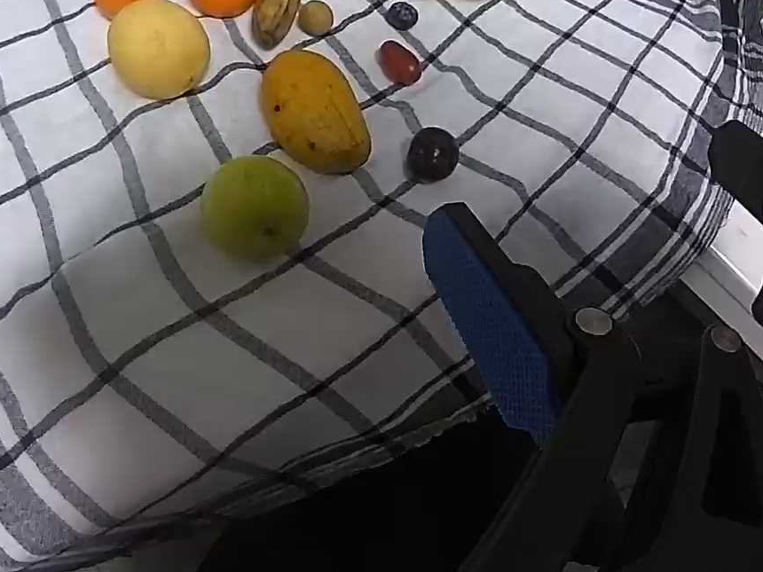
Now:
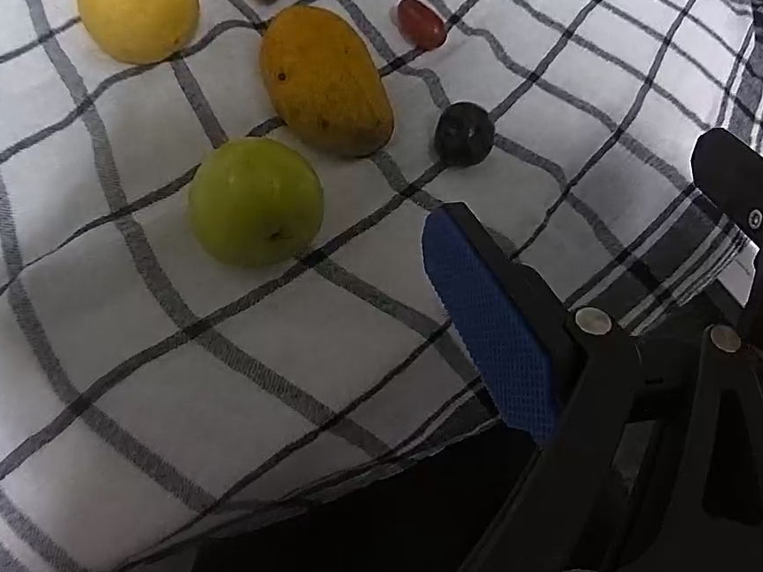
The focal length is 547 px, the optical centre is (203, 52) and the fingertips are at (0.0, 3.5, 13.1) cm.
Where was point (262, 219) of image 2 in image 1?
[257, 218]
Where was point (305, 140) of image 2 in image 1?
[296, 159]
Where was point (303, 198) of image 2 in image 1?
[291, 202]
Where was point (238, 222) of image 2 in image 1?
[238, 220]
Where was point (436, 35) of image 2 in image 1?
[413, 73]
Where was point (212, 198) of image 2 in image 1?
[217, 201]
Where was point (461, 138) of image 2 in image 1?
[428, 158]
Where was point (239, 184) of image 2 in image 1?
[239, 190]
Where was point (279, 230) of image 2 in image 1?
[271, 227]
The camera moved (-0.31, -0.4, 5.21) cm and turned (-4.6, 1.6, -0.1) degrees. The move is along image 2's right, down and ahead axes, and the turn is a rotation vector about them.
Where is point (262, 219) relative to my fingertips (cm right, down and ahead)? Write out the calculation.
Same point in image 1: (257, 218)
Lens distortion: small
Corrected for the turn = (257, 218) rotated by (4.6, -1.6, 0.1) degrees = (240, 171)
Shift in y = 171 - 219 = -48 px
Pixels from centre = 171 - 52 = 119 px
Depth = (focal length * move down - pixels from centre * move ahead) / shift = (547 * (-0.4) - 119 * 5.21) / (-48) = (-218.8 - 619.99) / (-48) = -838.79 / (-48) = 17.5 cm
Right of the camera ≈ 1.9 cm
Down from the camera ≈ 5.5 cm
Offset = (right, down, depth) - fingertips = (1.9, 5.5, 17.5) - (0.0, 3.5, 13.1) = (1.9, 2.0, 4.4) cm
Would the fingertips close on that exact spot? no
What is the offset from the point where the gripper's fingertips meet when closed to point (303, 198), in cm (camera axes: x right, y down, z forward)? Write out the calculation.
Same point in image 1: (291, 202)
Lens distortion: small
Corrected for the turn = (291, 202) rotated by (4.6, -1.6, 0.1) degrees = (274, 155)
Shift in y = 155 - 198 = -43 px
Pixels from centre = 155 - 52 = 103 px
Depth = (focal length * move down - pixels from centre * move ahead) / shift = (547 * (-0.4) - 103 * 5.21) / (-43) = (-218.8 - 536.63) / (-43) = -755.43 / (-43) = 17.6 cm
Right of the camera ≈ 3.3 cm
Down from the camera ≈ 4.9 cm
Offset = (right, down, depth) - fingertips = (3.3, 4.9, 17.6) - (0.0, 3.5, 13.1) = (3.3, 1.4, 4.5) cm
Would the fingertips close on that exact spot? no
